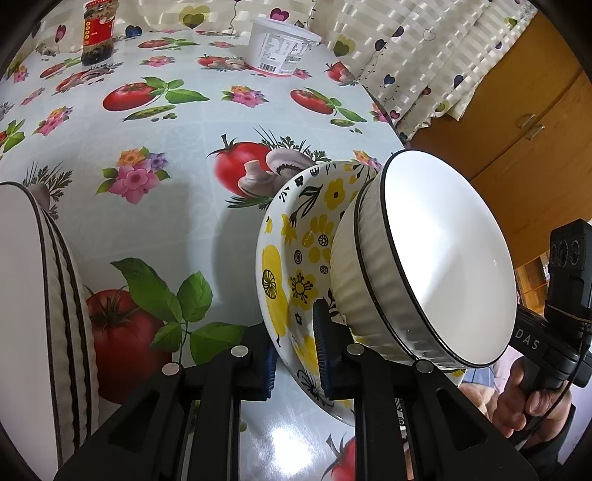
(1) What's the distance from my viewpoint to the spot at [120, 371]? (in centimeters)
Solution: ~8.3 centimeters
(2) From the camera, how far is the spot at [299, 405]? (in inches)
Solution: ~4.5 inches
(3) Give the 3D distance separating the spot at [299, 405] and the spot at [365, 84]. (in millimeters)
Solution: ~899 millimeters
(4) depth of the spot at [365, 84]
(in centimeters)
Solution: ~63.7 centimeters
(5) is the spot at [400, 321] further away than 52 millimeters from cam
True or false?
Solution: true
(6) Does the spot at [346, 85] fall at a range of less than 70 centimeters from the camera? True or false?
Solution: true
